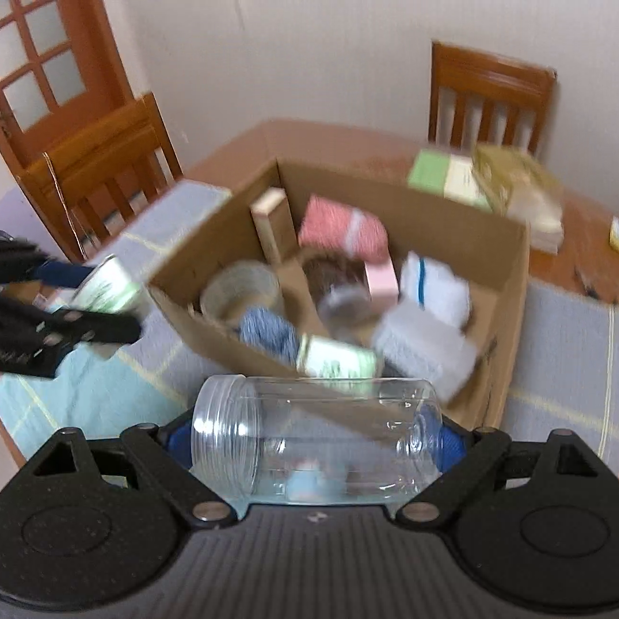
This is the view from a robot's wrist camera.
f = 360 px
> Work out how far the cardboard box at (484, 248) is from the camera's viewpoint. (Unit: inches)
Estimated at 12.9 in.
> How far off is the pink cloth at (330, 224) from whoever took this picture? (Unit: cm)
Maybe 33.3 cm.
